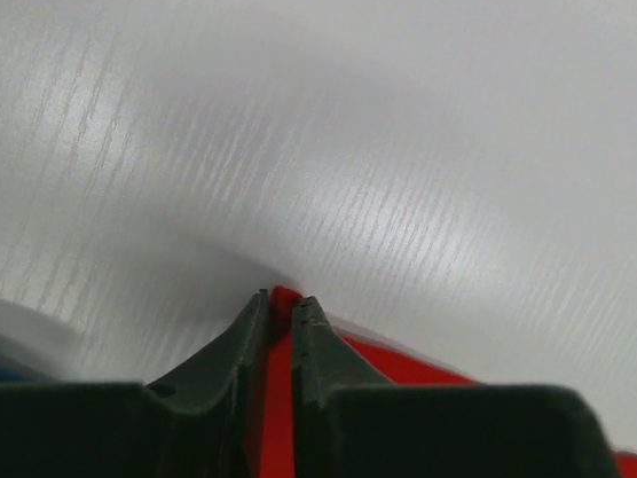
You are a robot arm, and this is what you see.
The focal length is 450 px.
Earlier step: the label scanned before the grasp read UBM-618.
Question: What's nearer the camera in this picture, the spot at (590, 384) or the spot at (533, 83)?
Answer: The spot at (533, 83).

Question: Checking: how far is the spot at (38, 131) from my camera right now (inches)?
Answer: Approx. 4.7 inches.

Question: What distance is the spot at (49, 63) from the camera at (inches)?
Answer: Approx. 4.6 inches.

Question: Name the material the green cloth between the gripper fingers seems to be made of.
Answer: The item there is red, not green; it looks like fabric.

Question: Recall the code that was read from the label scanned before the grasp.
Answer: UBM-618

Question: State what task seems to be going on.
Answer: The gripper seems to be grasping a red, cloth-like item to move or fold it.

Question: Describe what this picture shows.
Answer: A dark two-fingered gripper holds a red, cloth-like item over a pale, shiny surface, with a bit of something dark blue at the left edge.

Question: Depth estimate for the red cloth at (281, 300), please. Use inches.
Answer: Approx. 5.7 inches.

